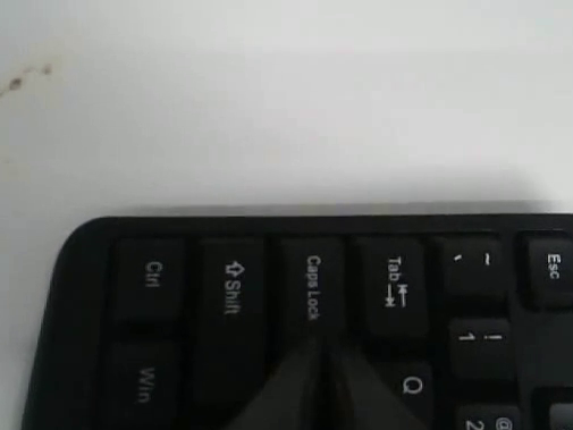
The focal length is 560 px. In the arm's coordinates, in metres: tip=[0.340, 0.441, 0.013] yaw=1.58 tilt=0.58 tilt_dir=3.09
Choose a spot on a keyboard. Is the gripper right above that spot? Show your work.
Keyboard: at (493, 320)
Where the gripper would land: (317, 401)
Gap right in the image ≈ 0.039 m
Gap up in the image ≈ 0.020 m
Image right, in the arm's axes = (cos(yaw), sin(yaw)) = (cos(1.58), sin(1.58)) = (-0.009, 1.000)
Image up, in the arm's axes = (-sin(yaw), cos(yaw)) = (-1.000, -0.009)
Move = gap right × image right + gap up × image up = 0.039 × (-0.009, 1.000) + 0.020 × (-1.000, -0.009) = (-0.020, 0.039) m
Goal = tip + move = (0.340, 0.441) + (-0.020, 0.039) = (0.320, 0.480) m
Length of the move = √((-0.020)² + 0.039²) = 0.044 m
Lined up (within 0.02 m)? 0.044 ≥ 0.02, so no
